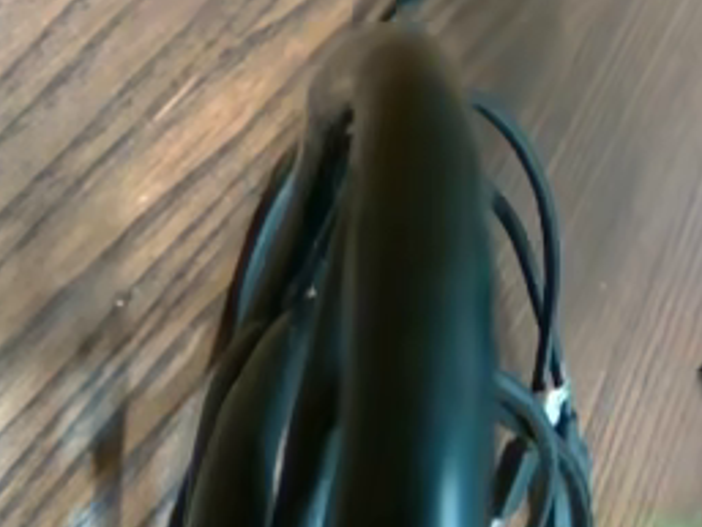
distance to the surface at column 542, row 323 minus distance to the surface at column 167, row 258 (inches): 4.2
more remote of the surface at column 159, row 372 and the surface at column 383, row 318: surface at column 159, row 372
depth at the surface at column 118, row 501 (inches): 5.6
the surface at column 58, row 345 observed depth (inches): 5.3
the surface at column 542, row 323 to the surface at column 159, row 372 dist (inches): 5.5
